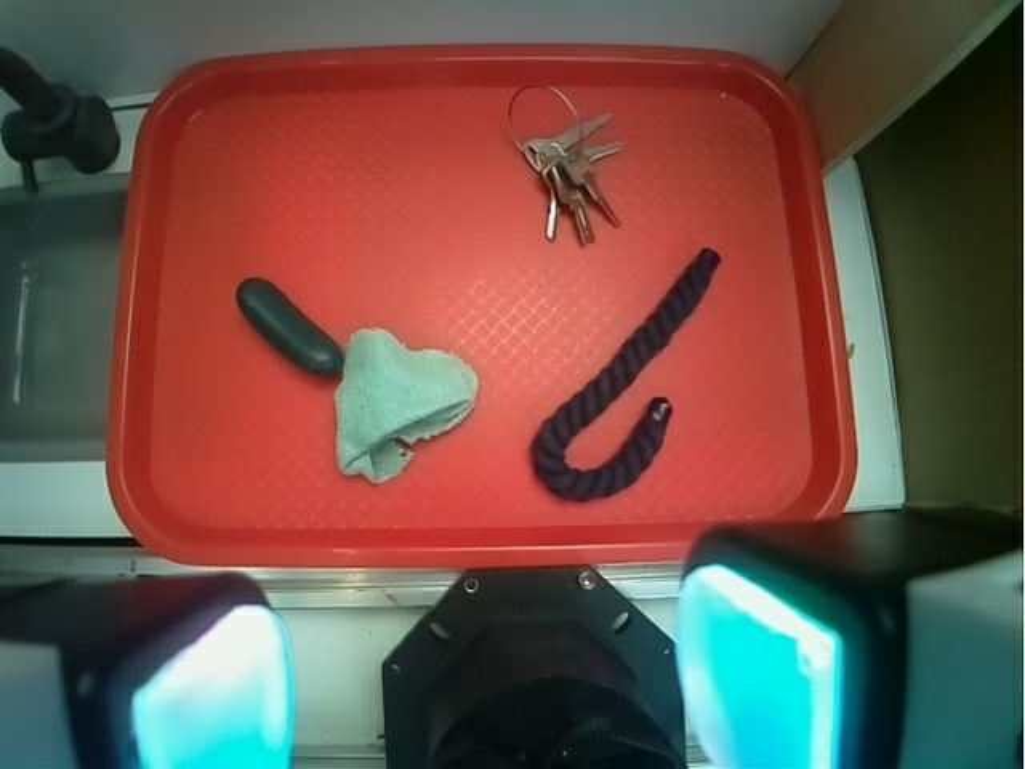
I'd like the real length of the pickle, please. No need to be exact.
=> 7cm
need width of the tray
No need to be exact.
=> 40cm
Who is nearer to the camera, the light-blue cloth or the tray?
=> the light-blue cloth
